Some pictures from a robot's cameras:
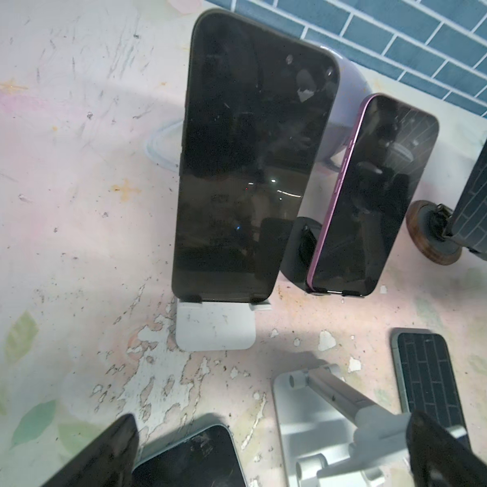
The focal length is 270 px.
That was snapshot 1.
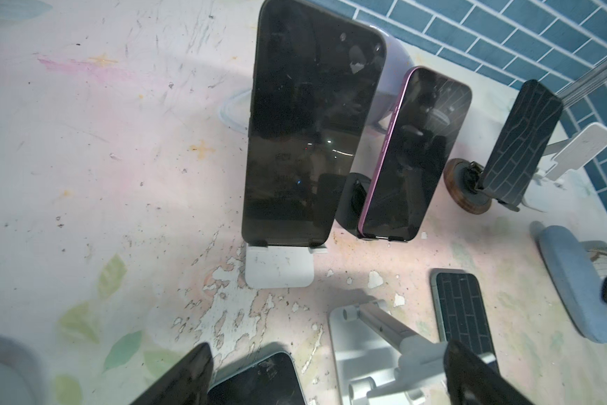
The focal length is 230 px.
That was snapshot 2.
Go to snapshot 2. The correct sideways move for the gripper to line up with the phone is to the right.
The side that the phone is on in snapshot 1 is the right.
